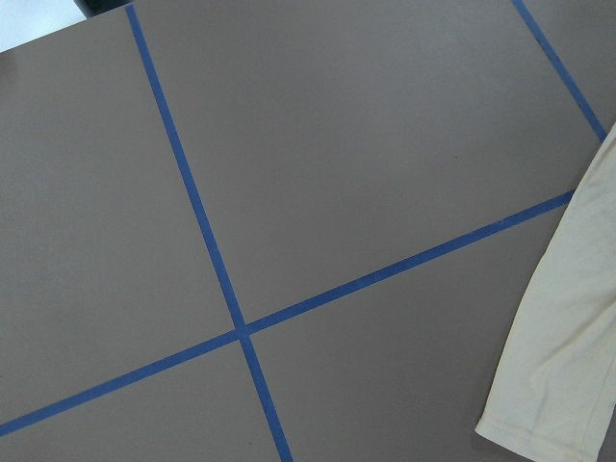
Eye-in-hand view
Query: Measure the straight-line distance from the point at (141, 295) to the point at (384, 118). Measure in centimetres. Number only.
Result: 29.9
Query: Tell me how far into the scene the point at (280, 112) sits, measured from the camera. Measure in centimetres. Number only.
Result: 47.1
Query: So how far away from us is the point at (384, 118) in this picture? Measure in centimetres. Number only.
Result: 46.2
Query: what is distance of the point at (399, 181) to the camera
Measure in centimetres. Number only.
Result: 44.4
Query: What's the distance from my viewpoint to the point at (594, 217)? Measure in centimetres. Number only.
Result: 42.1
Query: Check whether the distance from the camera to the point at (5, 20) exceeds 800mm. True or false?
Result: false
